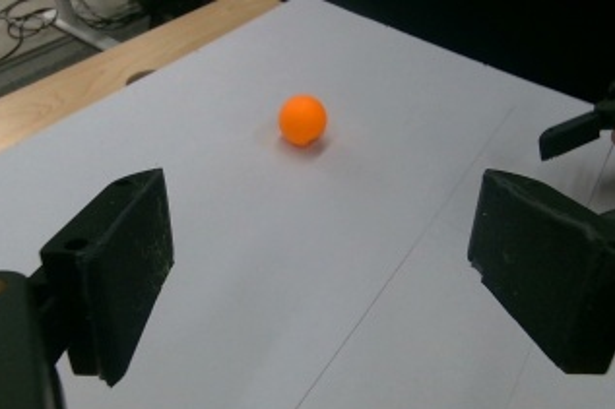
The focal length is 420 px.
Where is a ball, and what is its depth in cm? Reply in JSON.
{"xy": [301, 119], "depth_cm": 33.4}
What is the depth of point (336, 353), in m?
0.244
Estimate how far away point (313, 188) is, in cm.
32.7
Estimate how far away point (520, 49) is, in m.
0.795
